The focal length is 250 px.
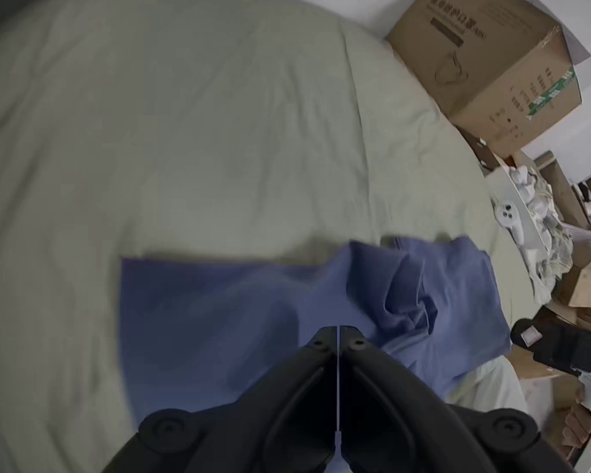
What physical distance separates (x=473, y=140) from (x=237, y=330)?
2.856ft

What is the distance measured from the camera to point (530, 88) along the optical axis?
416mm

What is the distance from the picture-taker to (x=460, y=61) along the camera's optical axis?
0.520 meters

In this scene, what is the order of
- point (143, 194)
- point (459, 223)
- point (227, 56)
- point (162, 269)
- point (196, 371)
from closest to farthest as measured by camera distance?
point (196, 371)
point (162, 269)
point (143, 194)
point (227, 56)
point (459, 223)

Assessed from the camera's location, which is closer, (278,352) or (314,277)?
(278,352)

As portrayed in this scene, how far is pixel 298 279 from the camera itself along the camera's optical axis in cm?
18.4

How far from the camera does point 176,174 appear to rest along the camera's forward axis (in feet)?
0.634

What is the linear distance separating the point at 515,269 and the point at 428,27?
0.896 m

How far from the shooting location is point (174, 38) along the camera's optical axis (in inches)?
10.62

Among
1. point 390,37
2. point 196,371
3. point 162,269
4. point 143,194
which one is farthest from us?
point 390,37

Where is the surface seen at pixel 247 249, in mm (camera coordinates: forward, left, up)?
(192, 38, -10)

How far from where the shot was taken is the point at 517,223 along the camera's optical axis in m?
0.428

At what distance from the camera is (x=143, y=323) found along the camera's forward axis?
0.440ft

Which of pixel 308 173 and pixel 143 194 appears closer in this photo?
pixel 143 194

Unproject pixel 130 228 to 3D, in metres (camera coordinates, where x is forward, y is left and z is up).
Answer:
(0.161, 0.124, 0.005)

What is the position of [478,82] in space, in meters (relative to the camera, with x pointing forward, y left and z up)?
(0.481, -0.511, 0.454)

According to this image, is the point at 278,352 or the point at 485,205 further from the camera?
the point at 485,205

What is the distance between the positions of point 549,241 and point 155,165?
916 mm

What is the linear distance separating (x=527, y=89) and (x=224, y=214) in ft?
2.963

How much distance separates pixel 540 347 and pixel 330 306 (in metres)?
0.237

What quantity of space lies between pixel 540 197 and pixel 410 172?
0.590 meters

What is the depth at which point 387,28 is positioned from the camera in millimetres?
772

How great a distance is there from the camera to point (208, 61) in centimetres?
27.1
